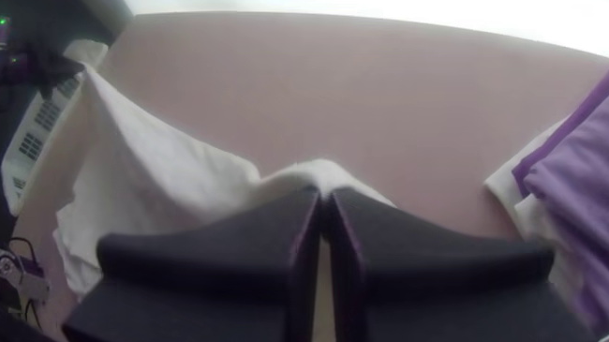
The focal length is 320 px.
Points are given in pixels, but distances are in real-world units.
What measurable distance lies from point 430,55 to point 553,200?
0.848ft

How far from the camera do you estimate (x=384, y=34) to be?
1.299 ft

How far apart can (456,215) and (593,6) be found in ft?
1.349

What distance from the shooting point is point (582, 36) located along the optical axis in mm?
352

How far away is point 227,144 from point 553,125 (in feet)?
1.302

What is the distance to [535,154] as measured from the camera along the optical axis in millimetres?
217

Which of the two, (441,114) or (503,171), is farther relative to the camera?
(441,114)

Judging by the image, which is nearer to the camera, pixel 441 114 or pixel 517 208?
pixel 517 208

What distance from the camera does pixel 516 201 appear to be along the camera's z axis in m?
0.245

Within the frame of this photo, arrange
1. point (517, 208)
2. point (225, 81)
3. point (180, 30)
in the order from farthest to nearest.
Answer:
point (180, 30), point (225, 81), point (517, 208)

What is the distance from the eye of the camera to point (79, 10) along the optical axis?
124.7cm

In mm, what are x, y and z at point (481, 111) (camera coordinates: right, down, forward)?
(191, -58, 308)

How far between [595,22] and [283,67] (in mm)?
520

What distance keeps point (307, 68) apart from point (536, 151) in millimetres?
304

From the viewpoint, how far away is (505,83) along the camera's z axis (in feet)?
1.004

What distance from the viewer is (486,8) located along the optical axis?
420mm

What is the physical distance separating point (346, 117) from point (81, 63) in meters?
0.453

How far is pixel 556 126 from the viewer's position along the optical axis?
25.0cm

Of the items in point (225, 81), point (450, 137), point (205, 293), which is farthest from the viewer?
point (225, 81)

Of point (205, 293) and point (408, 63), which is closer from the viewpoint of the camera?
point (205, 293)

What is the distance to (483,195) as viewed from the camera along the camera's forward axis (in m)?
0.278

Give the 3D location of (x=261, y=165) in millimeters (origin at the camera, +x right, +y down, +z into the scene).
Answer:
(-51, -6, 385)

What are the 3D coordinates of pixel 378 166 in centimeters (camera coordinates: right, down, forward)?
(7.7, -0.4, 33.2)
